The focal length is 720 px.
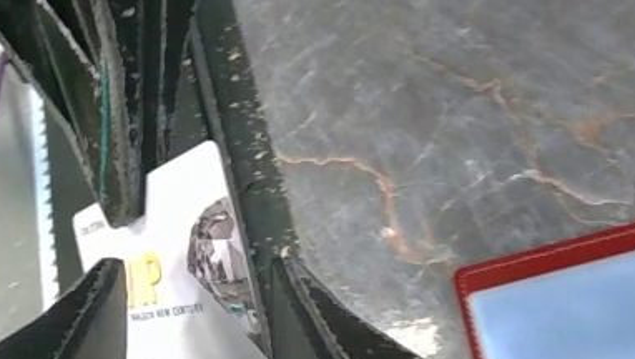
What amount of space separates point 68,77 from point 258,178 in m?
0.212

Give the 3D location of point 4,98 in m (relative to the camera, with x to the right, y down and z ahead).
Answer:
(-0.227, -0.059, 0.493)

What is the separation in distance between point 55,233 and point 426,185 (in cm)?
22.5

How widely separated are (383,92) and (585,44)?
9.1cm

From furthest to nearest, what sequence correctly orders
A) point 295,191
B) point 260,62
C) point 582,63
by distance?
1. point 260,62
2. point 295,191
3. point 582,63

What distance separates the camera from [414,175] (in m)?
0.341

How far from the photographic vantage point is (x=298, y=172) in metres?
0.369

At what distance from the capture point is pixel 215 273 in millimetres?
153

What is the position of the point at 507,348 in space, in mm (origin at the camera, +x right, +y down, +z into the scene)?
(72, 65, 291)

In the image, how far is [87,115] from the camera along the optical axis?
0.168 m

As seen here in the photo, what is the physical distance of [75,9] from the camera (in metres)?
0.162

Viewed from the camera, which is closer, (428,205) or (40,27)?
(40,27)

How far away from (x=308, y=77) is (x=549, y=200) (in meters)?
0.141

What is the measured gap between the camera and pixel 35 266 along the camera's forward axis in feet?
1.365

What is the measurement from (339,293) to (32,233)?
210 millimetres

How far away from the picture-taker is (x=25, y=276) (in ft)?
1.367

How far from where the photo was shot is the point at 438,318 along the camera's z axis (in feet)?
1.024

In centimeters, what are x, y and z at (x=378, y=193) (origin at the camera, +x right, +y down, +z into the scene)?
(2.7, 0.7, 34.5)

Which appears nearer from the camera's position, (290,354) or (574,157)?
(290,354)

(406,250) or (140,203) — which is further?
(406,250)

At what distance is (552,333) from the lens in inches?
11.31

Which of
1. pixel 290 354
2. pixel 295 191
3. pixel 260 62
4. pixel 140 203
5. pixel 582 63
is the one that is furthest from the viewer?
pixel 260 62

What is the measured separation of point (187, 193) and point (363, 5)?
25.6 centimetres
